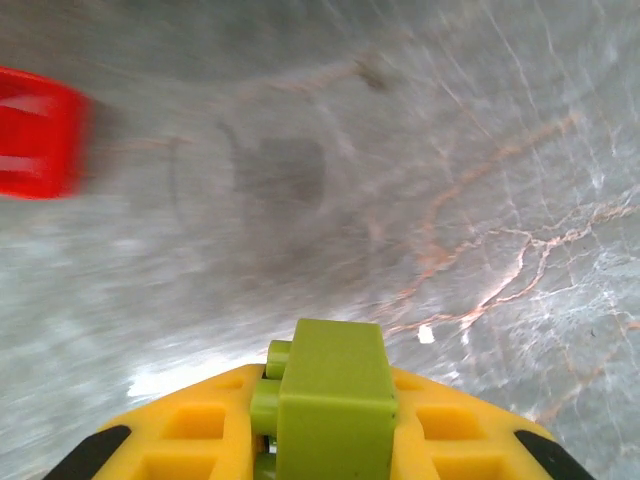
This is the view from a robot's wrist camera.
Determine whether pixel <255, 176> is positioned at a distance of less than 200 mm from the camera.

Yes

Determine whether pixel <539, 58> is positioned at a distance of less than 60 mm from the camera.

No

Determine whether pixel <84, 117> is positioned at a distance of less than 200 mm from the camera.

Yes

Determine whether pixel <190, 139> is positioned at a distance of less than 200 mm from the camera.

Yes

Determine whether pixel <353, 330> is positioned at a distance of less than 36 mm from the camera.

No

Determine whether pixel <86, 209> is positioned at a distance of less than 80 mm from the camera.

No

